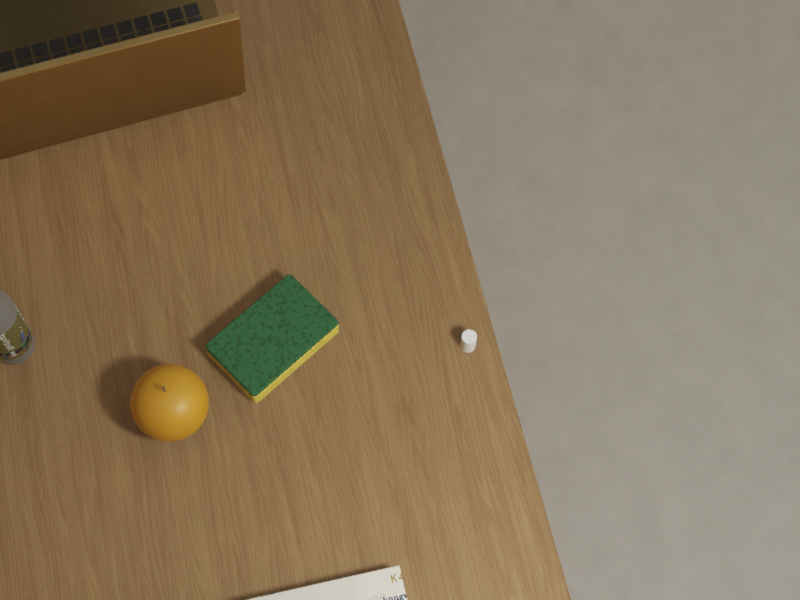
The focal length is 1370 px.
Along the viewing direction, how far away is the point at (x=673, y=274)? In meters, please. Tell me briefly.
Looks like 2.19 m.
Straight-line distance, the laptop at (x=111, y=70) to the sponge at (x=272, y=338)? In meters, please. Tell me briefly.
Close to 0.30 m.
Tell me if the point at (x=125, y=6) is beyond 3 m from the camera. Return a boolean.
false
How far do you reckon the cap at (x=468, y=341) is from the point at (x=282, y=318)? In meters, please. Tell me briefly.
Looks like 0.19 m.
distance from camera to the sponge at (x=272, y=338)? In meters, please. Tell me briefly.
1.36 m or so.
